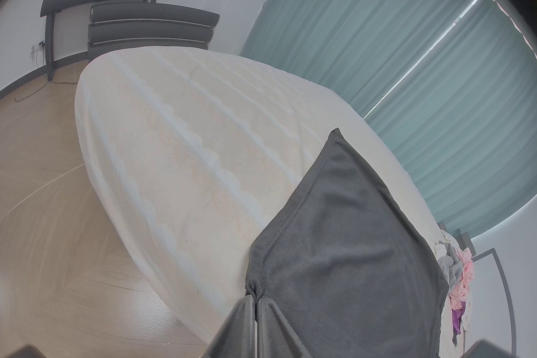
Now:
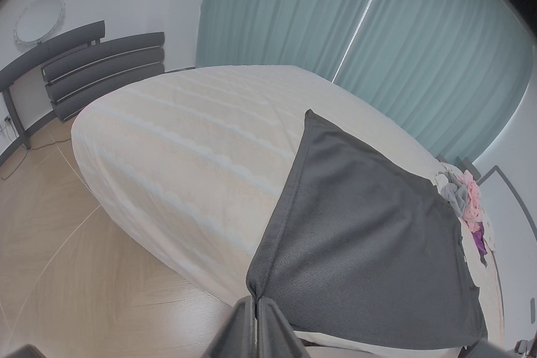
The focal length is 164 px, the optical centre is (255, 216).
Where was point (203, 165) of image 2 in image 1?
[183, 156]
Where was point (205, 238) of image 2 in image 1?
[155, 249]
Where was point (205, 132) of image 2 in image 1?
[205, 118]
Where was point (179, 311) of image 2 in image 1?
[129, 300]
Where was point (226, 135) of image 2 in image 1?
[229, 130]
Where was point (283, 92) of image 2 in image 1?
[312, 108]
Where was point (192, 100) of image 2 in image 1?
[209, 81]
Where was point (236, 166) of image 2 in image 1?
[224, 171]
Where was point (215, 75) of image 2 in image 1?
[248, 68]
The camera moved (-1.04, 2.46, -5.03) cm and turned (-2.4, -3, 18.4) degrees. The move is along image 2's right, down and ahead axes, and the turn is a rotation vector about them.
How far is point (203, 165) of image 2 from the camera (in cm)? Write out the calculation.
In image 1: (183, 156)
Lens distortion: too large to triangulate
Estimated depth: about 18.9 cm
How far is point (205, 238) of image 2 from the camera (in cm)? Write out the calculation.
In image 1: (155, 249)
Lens distortion: too large to triangulate
Estimated depth: about 18.7 cm
